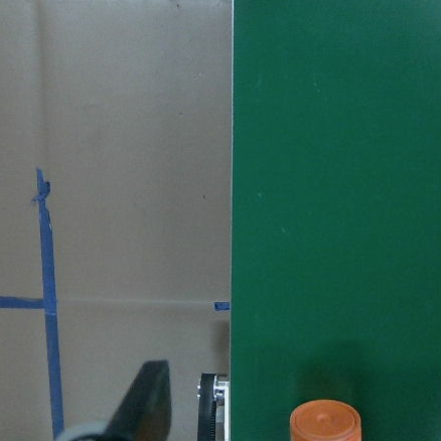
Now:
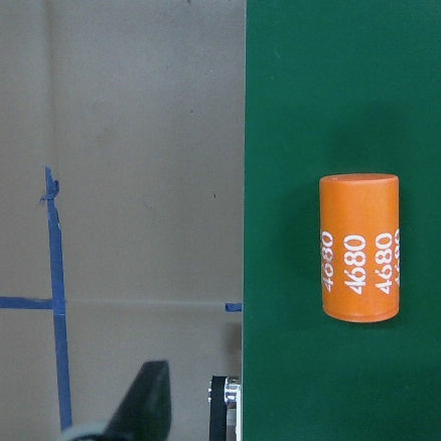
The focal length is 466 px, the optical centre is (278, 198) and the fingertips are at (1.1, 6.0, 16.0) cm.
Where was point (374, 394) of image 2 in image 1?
[360, 393]
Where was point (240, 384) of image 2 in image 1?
[228, 381]
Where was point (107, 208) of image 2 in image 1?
[97, 209]
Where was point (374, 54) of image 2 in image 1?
[355, 62]
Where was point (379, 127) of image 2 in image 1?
[361, 133]
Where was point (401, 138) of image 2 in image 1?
[382, 144]
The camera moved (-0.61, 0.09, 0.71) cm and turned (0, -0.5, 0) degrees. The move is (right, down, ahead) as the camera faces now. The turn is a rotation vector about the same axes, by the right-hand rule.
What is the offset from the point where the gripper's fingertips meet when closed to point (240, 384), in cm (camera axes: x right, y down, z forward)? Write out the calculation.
Match in image 1: (228, 381)
Lens distortion: small
Corrected for the turn = (228, 381) rotated by (0, 0.5, 0) degrees = (232, 381)
Parallax in x = 232 - 240 = -8 px, too small to triangulate
Estimated depth: about 31.6 cm
Right of the camera = (x - centre x) * depth / focal length = (240 - 278) * 31.6 / 466 = -2.6 cm
Down from the camera = (y - centre y) * depth / focal length = (384 - 198) * 31.6 / 466 = 12.6 cm
From the fingertips = (right, down, depth) - fingertips = (-2.6, 12.6, 31.6) - (1.1, 6.0, 16.0) = (-3.7, 6.6, 15.6) cm
Between the fingers? no
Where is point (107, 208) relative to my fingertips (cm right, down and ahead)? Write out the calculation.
Match in image 1: (97, 209)
Lens distortion: small
Corrected for the turn = (97, 209) rotated by (0, 0.5, 0) degrees = (102, 209)
Parallax in x = 102 - 107 = -5 px, too small to triangulate
Estimated depth: about 37.1 cm
Right of the camera = (x - centre x) * depth / focal length = (107 - 278) * 37.1 / 466 = -13.6 cm
Down from the camera = (y - centre y) * depth / focal length = (208 - 198) * 37.1 / 466 = 0.8 cm
From the fingertips = (right, down, depth) - fingertips = (-13.6, 0.8, 37.1) - (1.1, 6.0, 16.0) = (-14.7, -5.2, 21.1) cm
Between the fingers? no
